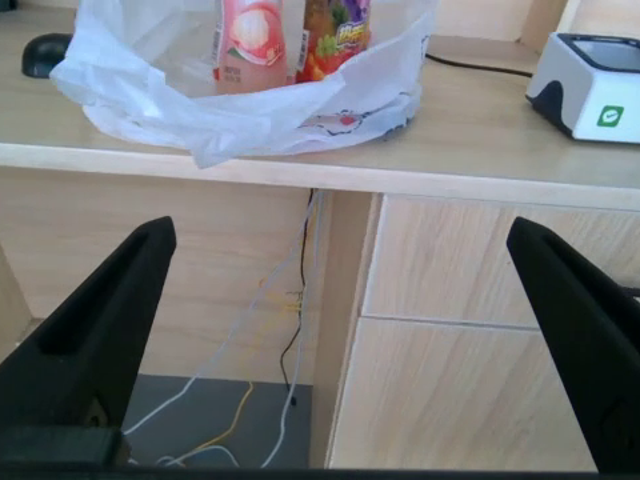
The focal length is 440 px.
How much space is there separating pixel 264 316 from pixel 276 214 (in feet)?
0.96

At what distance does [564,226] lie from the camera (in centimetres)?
35.4

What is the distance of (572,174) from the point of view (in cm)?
34.1

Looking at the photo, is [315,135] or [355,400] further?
[355,400]

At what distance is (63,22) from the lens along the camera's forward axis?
0.59 metres

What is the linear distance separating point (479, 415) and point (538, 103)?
344 mm

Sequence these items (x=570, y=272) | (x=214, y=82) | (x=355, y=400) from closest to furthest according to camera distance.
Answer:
(x=570, y=272), (x=214, y=82), (x=355, y=400)

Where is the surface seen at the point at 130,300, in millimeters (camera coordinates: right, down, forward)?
(-43, 14, 96)

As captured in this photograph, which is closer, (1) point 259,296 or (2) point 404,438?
(2) point 404,438

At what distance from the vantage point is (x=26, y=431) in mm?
64

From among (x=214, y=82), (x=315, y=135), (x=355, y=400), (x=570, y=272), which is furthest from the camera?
(x=355, y=400)

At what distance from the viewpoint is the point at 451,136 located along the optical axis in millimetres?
379

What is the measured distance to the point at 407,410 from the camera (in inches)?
19.53

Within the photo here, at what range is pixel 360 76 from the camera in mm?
325

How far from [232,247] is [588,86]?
0.70 m

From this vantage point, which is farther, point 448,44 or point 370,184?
point 448,44

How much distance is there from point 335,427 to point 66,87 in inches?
17.43

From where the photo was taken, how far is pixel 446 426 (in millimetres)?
514

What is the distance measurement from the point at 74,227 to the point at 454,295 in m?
0.81

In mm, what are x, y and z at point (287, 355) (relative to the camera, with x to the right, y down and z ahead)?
(-86, 296, 1111)

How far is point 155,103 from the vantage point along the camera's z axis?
246 mm

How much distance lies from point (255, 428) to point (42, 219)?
0.69m

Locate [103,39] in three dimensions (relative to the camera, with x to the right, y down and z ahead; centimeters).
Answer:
(-11.9, -10.9, 23.6)
